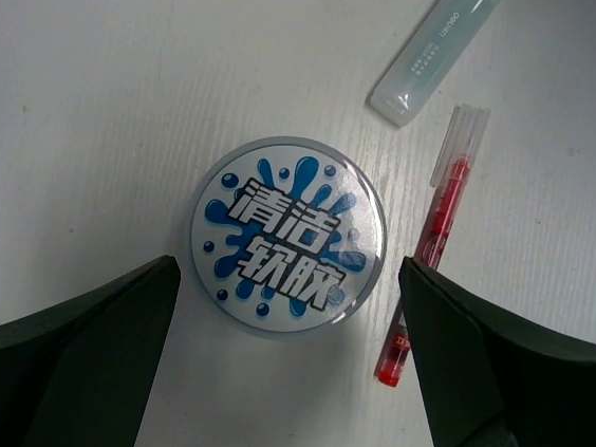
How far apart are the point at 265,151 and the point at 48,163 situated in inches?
4.78

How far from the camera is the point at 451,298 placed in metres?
0.10

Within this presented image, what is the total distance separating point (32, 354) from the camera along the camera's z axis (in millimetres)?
73

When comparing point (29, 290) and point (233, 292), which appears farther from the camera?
point (29, 290)

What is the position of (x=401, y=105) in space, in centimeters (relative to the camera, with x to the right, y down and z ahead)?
(4.9, -5.6, 19.4)

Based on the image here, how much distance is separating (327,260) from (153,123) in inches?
4.59

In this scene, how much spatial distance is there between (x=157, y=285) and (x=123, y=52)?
124 mm

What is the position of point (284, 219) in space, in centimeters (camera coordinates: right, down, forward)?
(-0.4, -0.1, 12.9)

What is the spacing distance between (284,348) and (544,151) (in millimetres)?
164

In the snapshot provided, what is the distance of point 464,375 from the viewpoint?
0.09m

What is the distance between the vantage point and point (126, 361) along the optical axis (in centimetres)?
11.0

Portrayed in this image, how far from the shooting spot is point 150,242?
193mm

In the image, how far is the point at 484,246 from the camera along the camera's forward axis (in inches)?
8.04

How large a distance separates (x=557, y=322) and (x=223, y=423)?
0.17m

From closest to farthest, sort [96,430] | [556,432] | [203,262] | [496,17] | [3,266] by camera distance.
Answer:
[556,432] < [96,430] < [203,262] < [3,266] < [496,17]

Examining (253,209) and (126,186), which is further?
(126,186)

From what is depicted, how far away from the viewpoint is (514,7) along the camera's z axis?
0.21 metres

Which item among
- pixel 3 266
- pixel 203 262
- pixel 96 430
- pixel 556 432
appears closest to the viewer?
pixel 556 432

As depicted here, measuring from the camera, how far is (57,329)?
8.4 cm

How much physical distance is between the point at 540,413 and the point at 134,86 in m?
0.20

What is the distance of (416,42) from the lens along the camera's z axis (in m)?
0.20

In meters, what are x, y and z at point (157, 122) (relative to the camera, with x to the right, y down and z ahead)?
(-0.066, -0.048, 0.195)

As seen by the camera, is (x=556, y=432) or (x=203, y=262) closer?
(x=556, y=432)
